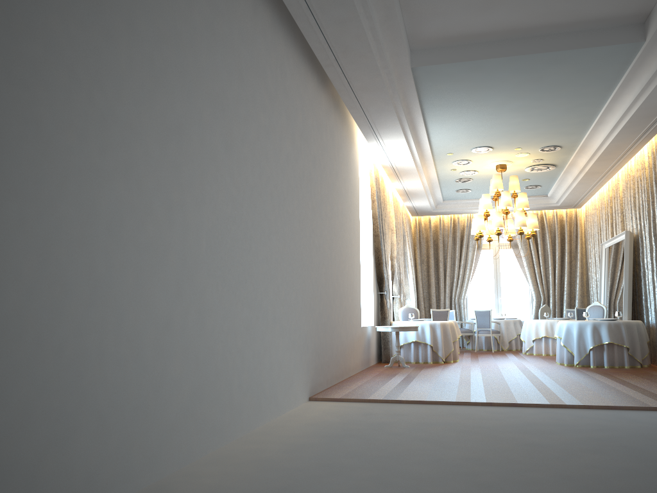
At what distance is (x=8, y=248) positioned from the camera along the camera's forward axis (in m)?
2.43

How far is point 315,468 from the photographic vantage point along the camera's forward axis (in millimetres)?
3744

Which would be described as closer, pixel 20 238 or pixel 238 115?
pixel 20 238

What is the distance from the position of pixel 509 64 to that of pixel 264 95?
3.84 meters

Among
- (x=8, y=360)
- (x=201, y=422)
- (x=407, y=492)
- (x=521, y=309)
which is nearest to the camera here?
(x=8, y=360)

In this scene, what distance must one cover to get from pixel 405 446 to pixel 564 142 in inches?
343

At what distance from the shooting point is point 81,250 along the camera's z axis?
289 cm

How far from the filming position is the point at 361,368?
10038 millimetres

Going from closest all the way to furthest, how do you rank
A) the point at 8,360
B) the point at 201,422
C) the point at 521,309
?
the point at 8,360
the point at 201,422
the point at 521,309

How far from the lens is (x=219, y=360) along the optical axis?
14.5ft

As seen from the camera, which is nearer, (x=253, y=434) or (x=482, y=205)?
(x=253, y=434)

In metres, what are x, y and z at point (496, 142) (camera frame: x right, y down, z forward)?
(3.30, -2.04, 11.19)

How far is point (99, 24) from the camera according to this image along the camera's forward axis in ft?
10.2

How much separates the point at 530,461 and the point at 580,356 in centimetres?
735

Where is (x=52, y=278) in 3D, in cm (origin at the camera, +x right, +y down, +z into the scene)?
(-130, 15, 268)

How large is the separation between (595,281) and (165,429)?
47.8 feet

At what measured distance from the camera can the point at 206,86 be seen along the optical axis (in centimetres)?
436

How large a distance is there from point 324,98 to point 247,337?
14.2ft

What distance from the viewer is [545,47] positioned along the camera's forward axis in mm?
7367

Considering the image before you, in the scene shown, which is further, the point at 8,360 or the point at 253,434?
the point at 253,434

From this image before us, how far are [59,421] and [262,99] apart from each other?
12.2 feet

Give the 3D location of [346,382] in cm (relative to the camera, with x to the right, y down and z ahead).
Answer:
(27, 198, 831)

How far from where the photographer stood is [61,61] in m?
2.80
